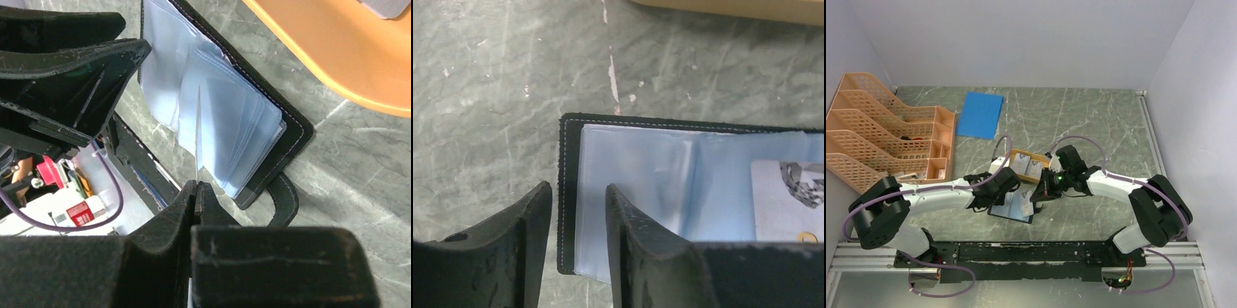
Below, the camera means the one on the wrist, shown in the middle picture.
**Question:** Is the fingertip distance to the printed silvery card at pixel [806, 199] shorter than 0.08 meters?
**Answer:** no

